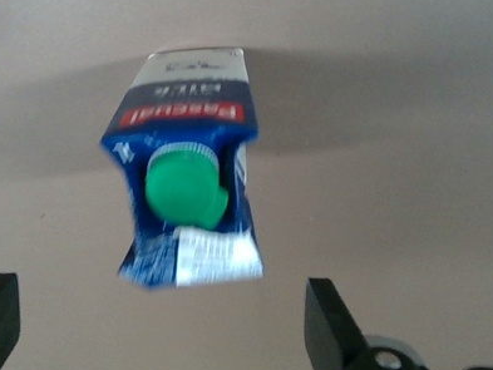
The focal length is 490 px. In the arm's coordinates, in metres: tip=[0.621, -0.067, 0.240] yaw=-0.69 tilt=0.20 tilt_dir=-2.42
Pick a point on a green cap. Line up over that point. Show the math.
Green cap: at (185, 196)
Going straight down, the gripper lands at: (172, 233)
Gap right in the image ≈ 0.006 m
Gap up in the image ≈ 0.021 m
Image right, in the arm's axes = (cos(yaw), sin(yaw)) = (cos(-0.69), sin(-0.69)) = (0.771, -0.637)
Image up, in the arm's axes = (-sin(yaw), cos(yaw)) = (0.637, 0.771)
Move = gap right × image right + gap up × image up = 0.006 × (0.771, -0.637) + 0.021 × (0.637, 0.771) = (0.018, 0.012) m
Target = tip + move = (0.621, -0.067) + (0.018, 0.012) = (0.639, -0.055) m
Length of the move = √(0.018² + 0.012²) = 0.022 m
Lined up to begin with (within 0.02 m)? 0.022 ≥ 0.02, so no
